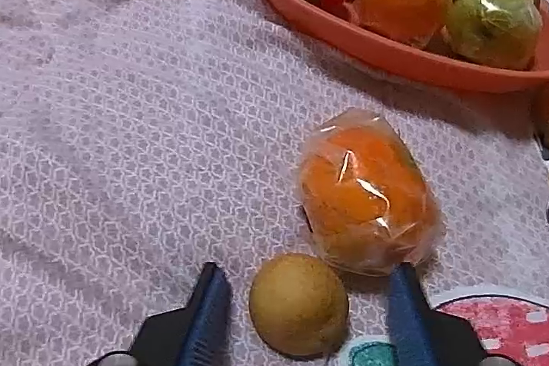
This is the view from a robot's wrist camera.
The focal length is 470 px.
**Question:** Order the bedspread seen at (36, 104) and the small brown fruit by distance to the camera: which is closest? Answer in a sentence.
**Answer:** For the bedspread versus the small brown fruit, closer to the camera is the small brown fruit.

**Question:** What does the small brown fruit measure across? Answer in a sentence.
**Answer:** For the small brown fruit, the width is 26 millimeters.

